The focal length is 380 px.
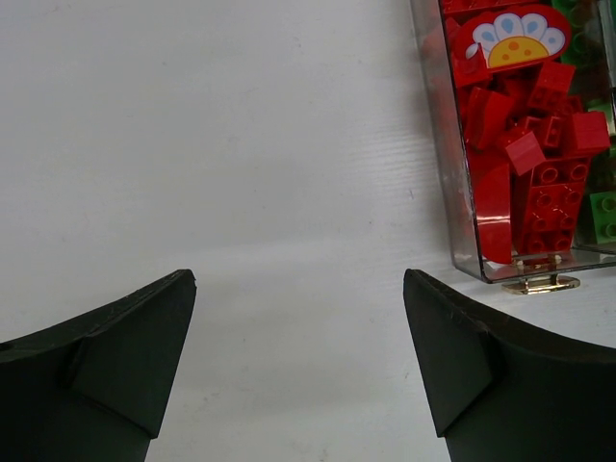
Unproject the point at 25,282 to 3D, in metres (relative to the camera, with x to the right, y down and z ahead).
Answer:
(-0.226, 0.037, 0.295)

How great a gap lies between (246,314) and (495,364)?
21.9cm

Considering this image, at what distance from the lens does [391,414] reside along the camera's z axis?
26.6cm

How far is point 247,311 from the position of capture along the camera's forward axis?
10.83 inches

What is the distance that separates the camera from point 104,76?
28.3cm

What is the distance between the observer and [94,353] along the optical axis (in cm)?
8.2

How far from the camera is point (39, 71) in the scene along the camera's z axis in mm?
289

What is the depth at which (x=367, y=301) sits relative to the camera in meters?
0.27

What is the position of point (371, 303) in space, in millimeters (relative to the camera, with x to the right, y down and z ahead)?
(42, 47, 265)

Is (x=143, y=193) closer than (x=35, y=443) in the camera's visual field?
No

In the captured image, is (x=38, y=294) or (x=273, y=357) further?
(x=38, y=294)

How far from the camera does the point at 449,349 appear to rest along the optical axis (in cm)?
9.9

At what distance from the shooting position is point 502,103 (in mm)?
211

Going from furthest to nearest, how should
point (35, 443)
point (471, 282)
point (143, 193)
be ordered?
point (143, 193), point (471, 282), point (35, 443)

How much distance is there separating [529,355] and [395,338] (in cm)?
20.8

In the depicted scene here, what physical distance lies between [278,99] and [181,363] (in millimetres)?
207

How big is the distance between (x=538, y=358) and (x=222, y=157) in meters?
0.25

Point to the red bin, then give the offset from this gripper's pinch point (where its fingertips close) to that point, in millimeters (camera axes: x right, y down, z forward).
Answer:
(496, 183), offset (107, -45, 56)
